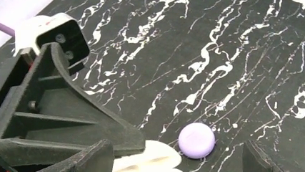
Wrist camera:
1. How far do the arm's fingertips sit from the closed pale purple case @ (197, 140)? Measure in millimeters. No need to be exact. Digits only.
224
